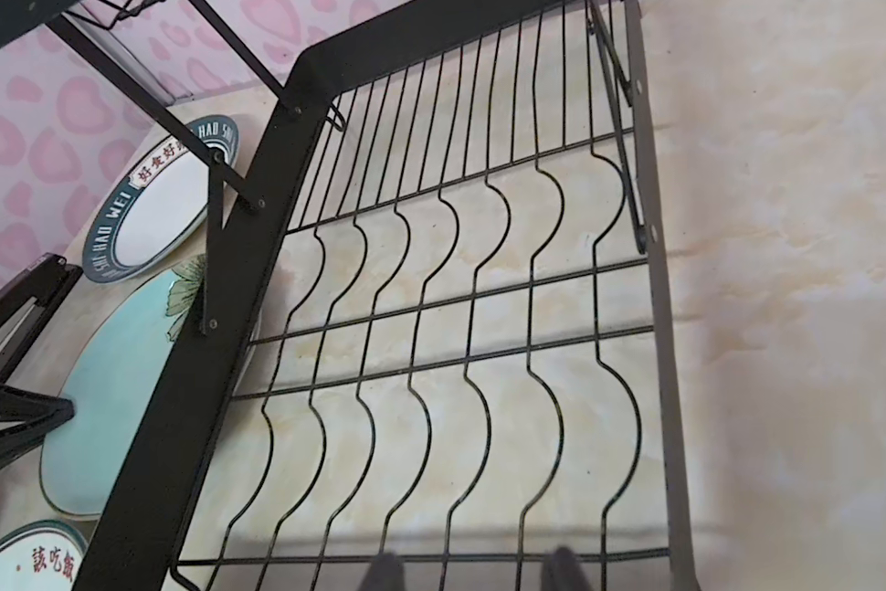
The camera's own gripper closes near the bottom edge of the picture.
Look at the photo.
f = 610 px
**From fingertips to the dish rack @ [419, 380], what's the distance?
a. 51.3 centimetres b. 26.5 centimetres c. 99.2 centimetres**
b

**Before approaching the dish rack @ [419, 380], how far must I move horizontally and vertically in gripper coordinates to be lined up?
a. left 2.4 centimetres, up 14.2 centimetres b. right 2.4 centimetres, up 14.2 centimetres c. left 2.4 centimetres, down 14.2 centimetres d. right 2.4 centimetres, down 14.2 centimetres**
c

